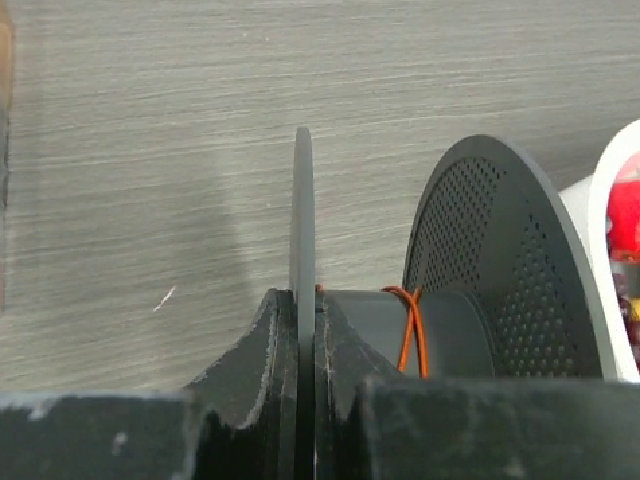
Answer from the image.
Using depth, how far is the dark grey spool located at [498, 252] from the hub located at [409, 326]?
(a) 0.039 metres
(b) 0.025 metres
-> a
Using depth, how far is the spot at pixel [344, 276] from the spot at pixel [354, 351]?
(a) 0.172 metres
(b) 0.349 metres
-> b
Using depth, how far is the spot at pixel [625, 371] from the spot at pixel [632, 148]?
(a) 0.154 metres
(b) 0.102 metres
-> a
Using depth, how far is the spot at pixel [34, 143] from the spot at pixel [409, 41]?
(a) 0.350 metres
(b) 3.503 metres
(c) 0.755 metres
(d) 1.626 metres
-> a
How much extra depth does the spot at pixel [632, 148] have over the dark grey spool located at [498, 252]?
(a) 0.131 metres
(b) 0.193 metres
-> b
